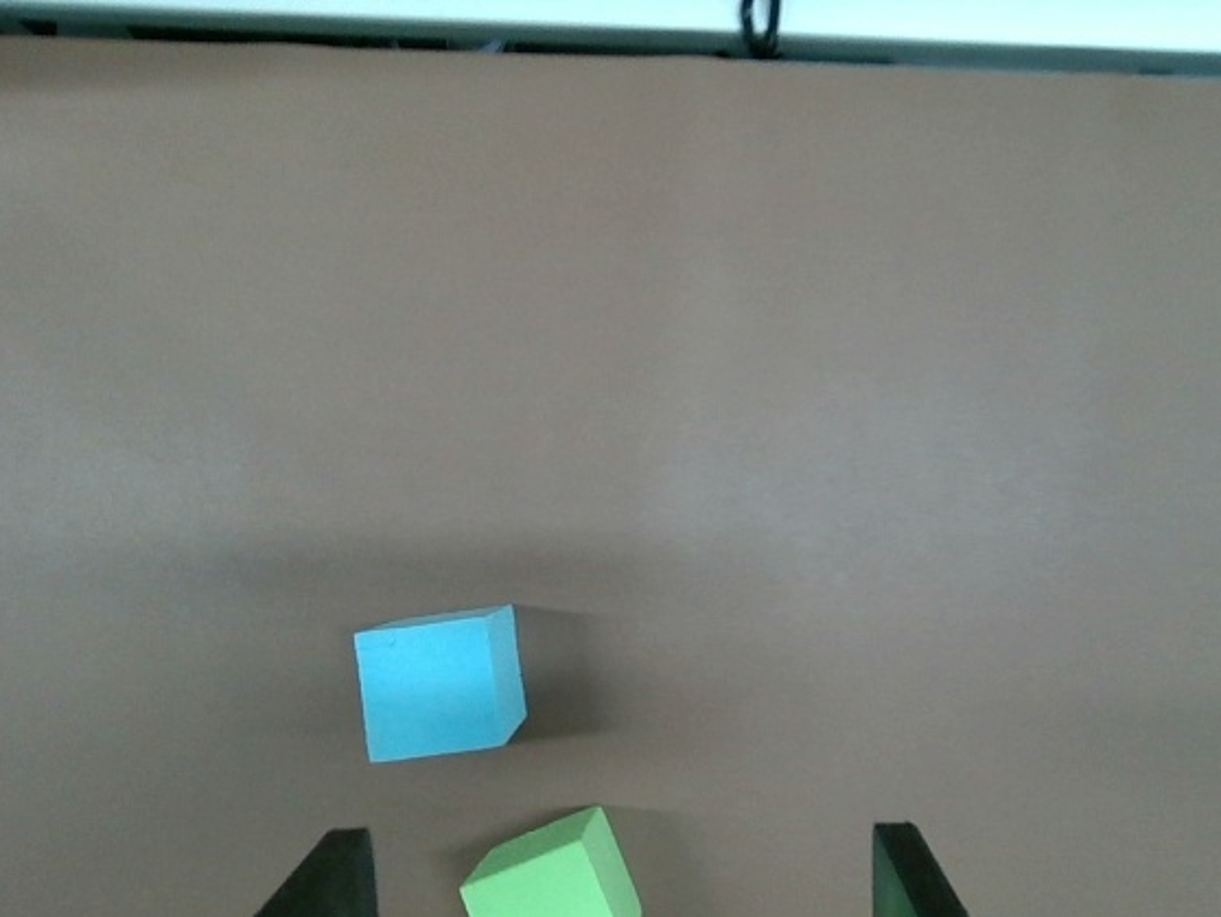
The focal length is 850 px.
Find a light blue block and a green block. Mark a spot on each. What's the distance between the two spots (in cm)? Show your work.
Light blue block: at (440, 677), depth ≈ 37.5 cm
Green block: at (552, 902), depth ≈ 36.9 cm
Gap across the image ≈ 11.0 cm
Depth gap = 37.5 − 36.9 = 0.6 cm
Total distance = √(gap across the image² + depth gap²) = √(11.0² + 0.6²) = 11.0 cm
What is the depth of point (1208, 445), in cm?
42.5
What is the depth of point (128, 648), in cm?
43.7
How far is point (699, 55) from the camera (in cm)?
44.5
